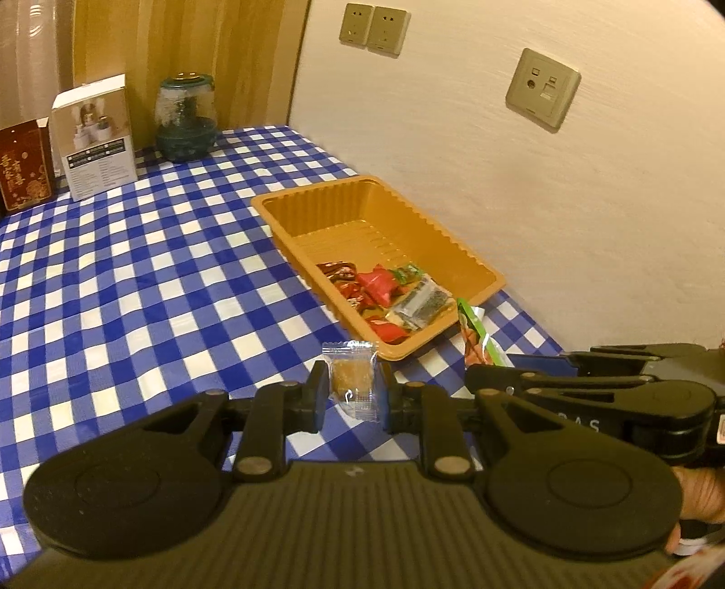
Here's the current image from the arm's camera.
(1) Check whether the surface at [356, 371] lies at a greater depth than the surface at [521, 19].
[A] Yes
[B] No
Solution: [B] No
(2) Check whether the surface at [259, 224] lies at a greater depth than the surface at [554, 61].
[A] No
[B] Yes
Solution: [B] Yes
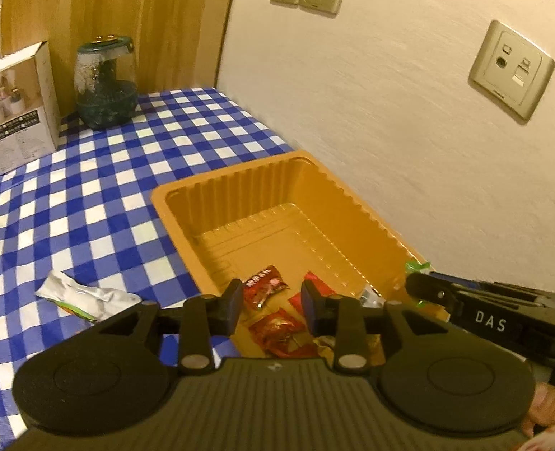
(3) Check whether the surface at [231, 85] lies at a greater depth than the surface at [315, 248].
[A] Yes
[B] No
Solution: [A] Yes
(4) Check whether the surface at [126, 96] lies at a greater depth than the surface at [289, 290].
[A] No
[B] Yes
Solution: [B] Yes
